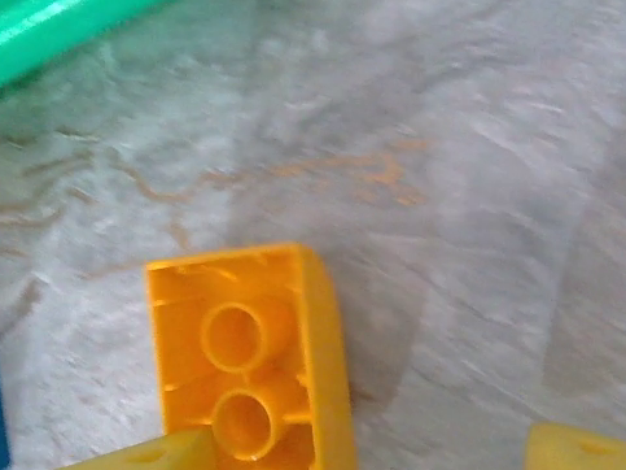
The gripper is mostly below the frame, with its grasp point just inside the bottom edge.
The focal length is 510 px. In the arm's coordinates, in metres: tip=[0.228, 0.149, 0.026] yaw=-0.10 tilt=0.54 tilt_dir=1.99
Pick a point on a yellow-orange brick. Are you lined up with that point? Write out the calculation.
Yellow-orange brick: pixel (254, 377)
Where the gripper would land: (390, 428)
Gap right in the image ≈ -0.020 m
Gap up in the image ≈ 0.014 m
Image right, in the arm's axes = (cos(yaw), sin(yaw)) = (cos(-0.10), sin(-0.10)) = (0.995, -0.100)
Image up, in the arm's axes = (-sin(yaw), cos(yaw)) = (0.100, 0.995)
Move = gap right × image right + gap up × image up = -0.020 × (0.995, -0.100) + 0.014 × (0.100, 0.995) = (-0.019, 0.016) m
Goal = tip + move = (0.228, 0.149) + (-0.019, 0.016) = (0.209, 0.165) m
Length of the move = √((-0.019)² + 0.016²) = 0.025 m
Lined up (within 0.02 m)? 0.025 ≥ 0.02, so no
